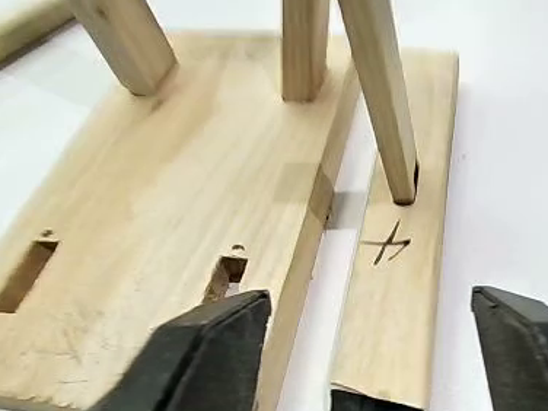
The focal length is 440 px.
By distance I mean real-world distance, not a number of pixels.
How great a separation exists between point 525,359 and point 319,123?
17.0 cm

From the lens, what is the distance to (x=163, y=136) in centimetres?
23.7

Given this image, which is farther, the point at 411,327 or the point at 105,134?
the point at 105,134

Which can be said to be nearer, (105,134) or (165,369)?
(165,369)

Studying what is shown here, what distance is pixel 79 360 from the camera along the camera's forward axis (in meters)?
0.16

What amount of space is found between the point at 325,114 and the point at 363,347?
0.12 meters

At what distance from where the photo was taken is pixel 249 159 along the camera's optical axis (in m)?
0.21

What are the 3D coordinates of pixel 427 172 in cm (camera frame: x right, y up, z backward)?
(6.6, 1.5, -18.8)

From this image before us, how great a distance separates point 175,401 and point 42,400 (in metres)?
0.12

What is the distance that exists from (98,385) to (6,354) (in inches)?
1.55

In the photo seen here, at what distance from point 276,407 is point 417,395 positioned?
0.05 meters

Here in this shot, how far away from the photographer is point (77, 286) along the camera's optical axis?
180 mm

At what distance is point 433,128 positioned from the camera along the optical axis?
20.6cm

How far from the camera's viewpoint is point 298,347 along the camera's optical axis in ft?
0.53

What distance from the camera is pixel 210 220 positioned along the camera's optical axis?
0.19 metres

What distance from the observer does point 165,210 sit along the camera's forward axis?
199mm

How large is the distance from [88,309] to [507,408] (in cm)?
14.9

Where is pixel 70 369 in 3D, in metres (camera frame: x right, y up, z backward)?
(-0.067, -0.055, -0.157)

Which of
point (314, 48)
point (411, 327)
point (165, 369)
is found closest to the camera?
point (165, 369)

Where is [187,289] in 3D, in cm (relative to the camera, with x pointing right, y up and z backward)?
(-3.1, -3.1, -16.8)

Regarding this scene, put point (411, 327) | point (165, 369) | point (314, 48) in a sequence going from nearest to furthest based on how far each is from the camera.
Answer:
1. point (165, 369)
2. point (411, 327)
3. point (314, 48)

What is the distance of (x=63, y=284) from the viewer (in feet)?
0.60
